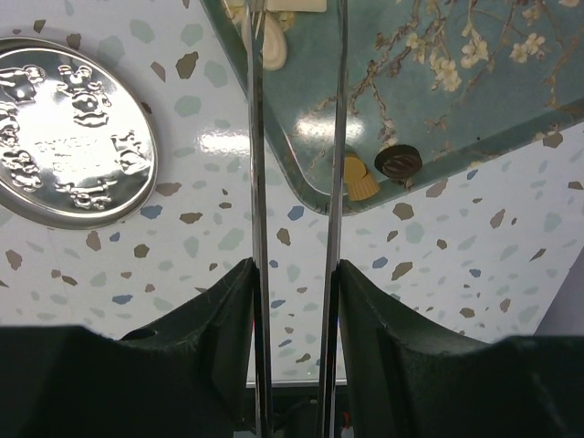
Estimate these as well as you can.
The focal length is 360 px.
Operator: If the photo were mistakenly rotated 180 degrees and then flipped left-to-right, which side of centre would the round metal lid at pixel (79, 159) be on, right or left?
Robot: Left
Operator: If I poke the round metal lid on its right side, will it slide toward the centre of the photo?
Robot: No
